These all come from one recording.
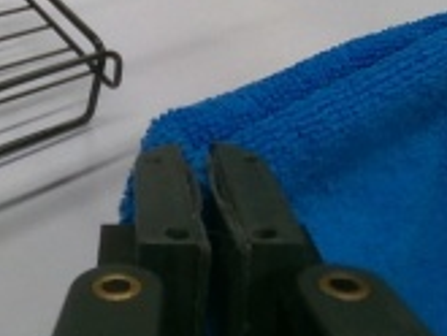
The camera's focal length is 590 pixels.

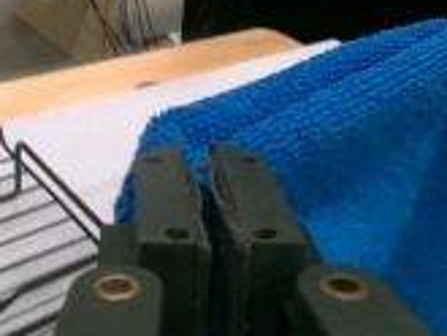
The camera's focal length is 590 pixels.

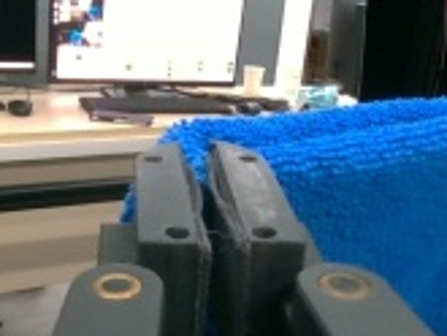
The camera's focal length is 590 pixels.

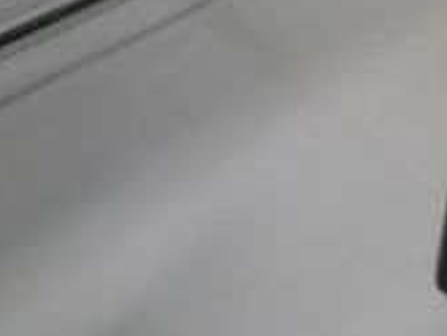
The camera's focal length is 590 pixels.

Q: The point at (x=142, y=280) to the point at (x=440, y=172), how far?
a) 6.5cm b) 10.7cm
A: b
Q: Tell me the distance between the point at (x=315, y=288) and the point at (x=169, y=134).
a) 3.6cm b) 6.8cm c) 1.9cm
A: b
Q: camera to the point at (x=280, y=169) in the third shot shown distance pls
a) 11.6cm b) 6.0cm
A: a
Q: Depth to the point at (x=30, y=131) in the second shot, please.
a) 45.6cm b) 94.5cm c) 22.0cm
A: a
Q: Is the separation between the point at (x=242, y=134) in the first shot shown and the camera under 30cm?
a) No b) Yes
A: b
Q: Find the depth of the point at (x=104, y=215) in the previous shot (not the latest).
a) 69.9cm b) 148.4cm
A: b
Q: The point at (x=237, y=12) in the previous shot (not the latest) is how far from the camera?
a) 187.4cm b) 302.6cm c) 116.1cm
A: a
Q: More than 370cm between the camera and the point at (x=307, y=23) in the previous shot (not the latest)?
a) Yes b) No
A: a
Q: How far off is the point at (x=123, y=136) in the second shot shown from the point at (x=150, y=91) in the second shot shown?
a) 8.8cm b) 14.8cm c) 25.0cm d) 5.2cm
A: a
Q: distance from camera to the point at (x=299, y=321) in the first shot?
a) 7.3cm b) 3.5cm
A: a
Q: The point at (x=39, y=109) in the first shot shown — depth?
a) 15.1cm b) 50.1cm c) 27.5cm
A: c
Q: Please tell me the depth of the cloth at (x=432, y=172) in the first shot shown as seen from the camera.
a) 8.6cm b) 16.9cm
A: b
